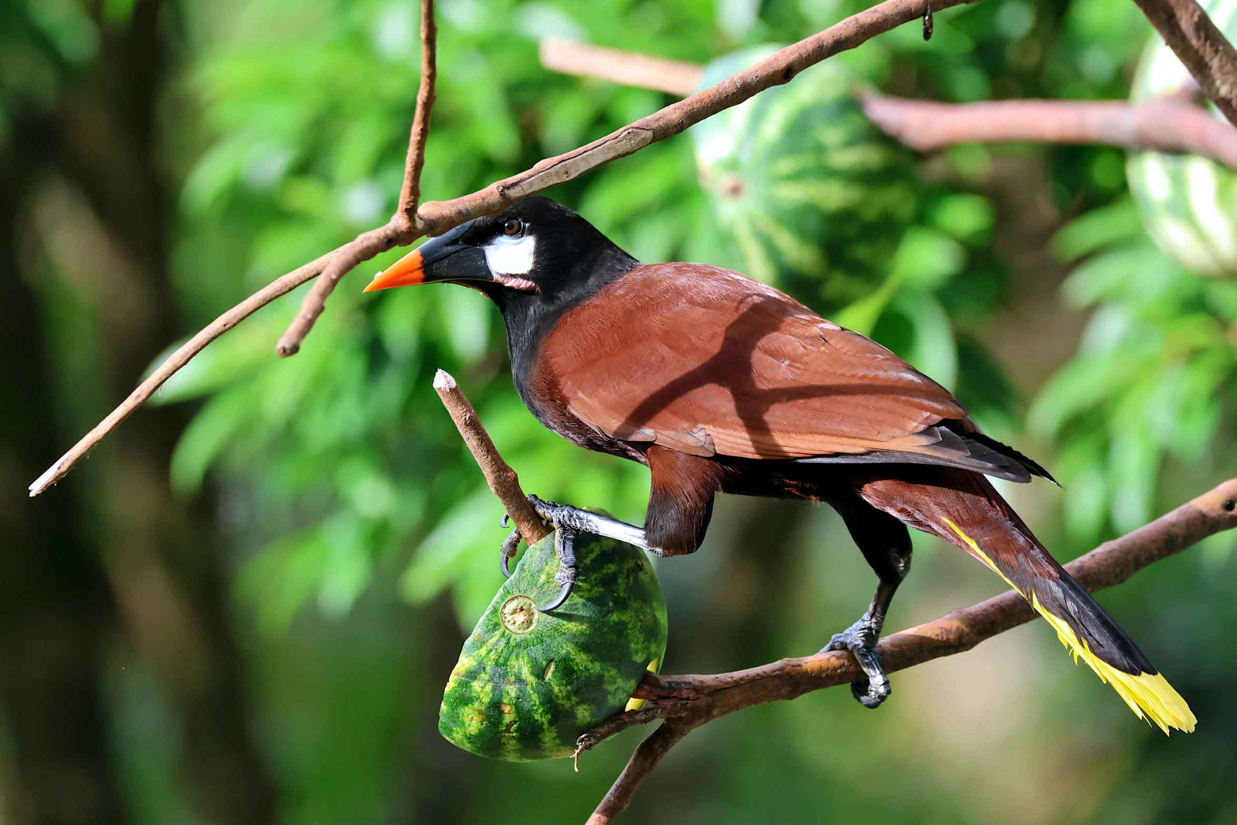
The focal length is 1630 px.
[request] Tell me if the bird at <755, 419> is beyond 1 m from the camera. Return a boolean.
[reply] False
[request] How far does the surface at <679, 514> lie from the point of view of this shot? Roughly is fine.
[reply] About 72 cm
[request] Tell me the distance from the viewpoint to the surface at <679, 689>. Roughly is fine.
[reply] About 71 cm
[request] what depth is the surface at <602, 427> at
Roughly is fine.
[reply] About 73 cm
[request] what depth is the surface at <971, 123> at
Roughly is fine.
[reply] About 99 cm
